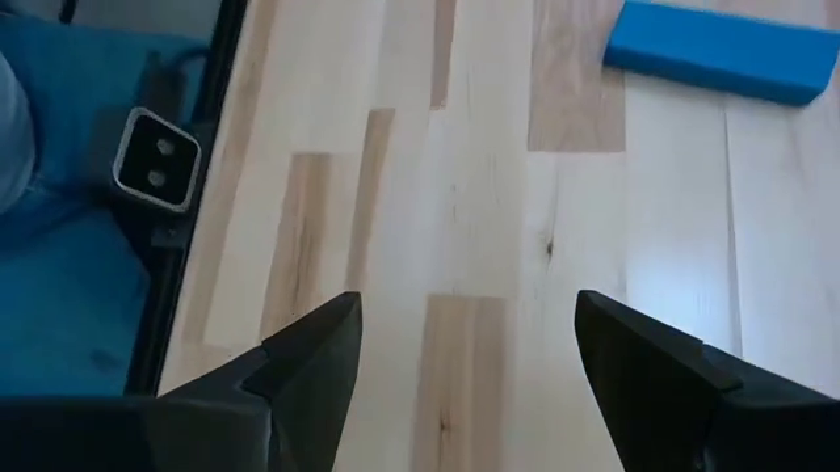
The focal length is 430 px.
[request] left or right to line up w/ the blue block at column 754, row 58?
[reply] Right
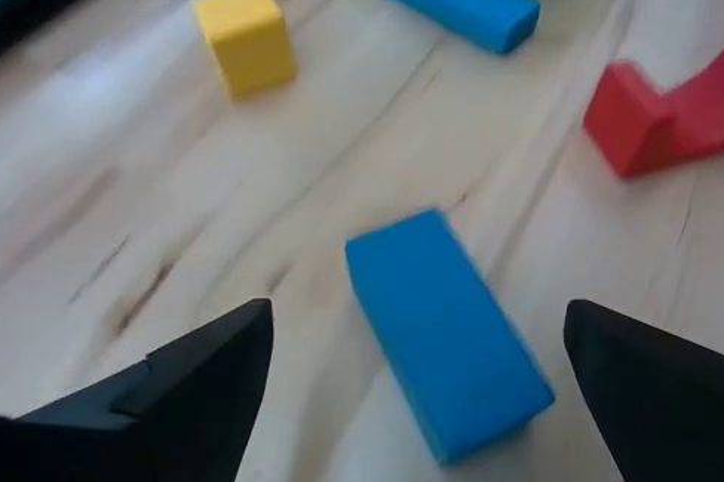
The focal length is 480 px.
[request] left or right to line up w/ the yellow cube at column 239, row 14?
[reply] Left
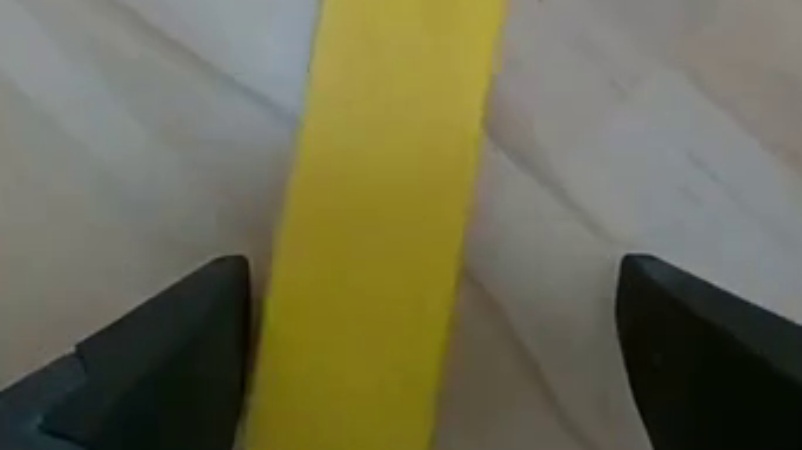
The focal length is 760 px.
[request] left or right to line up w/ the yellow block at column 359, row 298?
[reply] Left
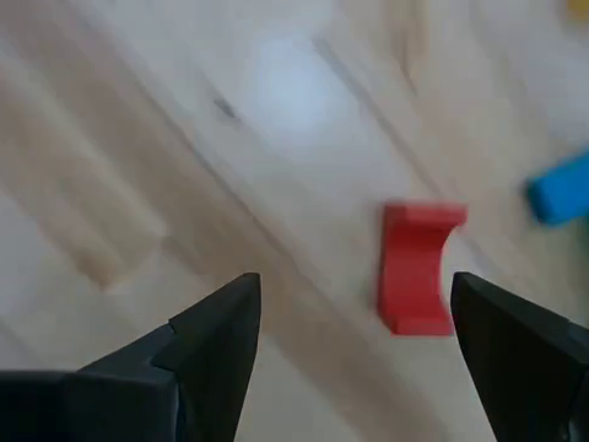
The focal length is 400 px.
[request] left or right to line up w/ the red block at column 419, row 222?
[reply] Right
